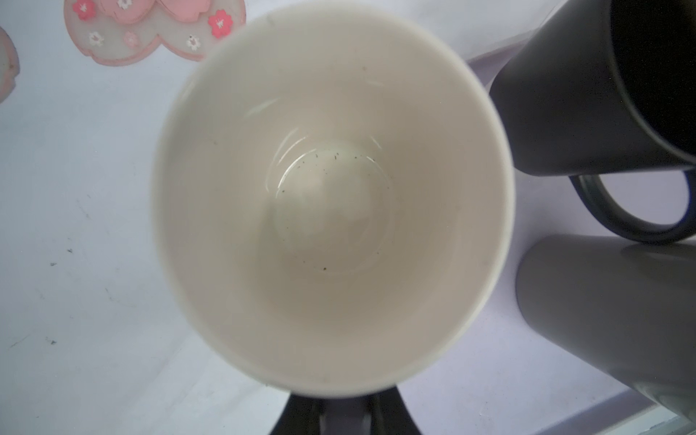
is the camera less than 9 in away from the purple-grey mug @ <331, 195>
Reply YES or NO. YES.
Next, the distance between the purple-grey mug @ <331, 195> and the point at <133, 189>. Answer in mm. Just about 142 mm.
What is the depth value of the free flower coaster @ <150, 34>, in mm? Close to 172 mm.
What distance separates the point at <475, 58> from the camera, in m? The depth is 0.188 m.
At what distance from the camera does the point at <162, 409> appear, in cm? 16.8 cm or so.
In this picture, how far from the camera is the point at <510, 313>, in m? Approximately 0.186 m.
